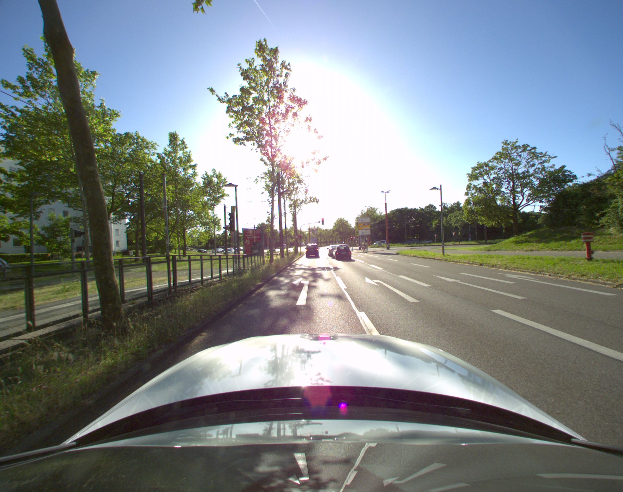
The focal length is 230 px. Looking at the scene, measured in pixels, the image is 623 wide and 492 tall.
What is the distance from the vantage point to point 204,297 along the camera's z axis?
17.4 feet

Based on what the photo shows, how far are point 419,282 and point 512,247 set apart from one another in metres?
18.9

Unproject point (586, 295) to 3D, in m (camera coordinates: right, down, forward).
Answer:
(7.28, 1.34, 6.28)

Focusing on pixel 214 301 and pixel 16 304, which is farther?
pixel 16 304

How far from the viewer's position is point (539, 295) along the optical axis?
6.42 meters

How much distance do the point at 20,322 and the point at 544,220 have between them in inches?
1287

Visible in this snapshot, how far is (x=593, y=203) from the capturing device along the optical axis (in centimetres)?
1888

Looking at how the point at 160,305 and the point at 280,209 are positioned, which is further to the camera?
the point at 280,209

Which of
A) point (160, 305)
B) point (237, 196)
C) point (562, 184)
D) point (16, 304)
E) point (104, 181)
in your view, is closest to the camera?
point (104, 181)

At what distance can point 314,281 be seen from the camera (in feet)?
32.5

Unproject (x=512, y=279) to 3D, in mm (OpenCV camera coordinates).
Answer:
(7657, 1329, 9059)

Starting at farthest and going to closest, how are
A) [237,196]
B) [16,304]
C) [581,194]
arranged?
[581,194], [237,196], [16,304]

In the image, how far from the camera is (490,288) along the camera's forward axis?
7.67 metres

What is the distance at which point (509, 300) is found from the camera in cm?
607

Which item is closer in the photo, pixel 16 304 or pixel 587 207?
pixel 16 304

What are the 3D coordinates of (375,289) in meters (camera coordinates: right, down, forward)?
(2.04, 1.52, 8.04)

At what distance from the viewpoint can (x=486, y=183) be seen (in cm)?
2847

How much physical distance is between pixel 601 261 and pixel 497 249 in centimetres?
1479

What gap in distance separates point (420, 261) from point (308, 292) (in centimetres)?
1407

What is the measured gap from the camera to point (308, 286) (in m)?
8.63

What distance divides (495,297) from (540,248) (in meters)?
17.1

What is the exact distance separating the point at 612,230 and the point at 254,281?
2325cm

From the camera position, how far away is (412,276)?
35.2ft
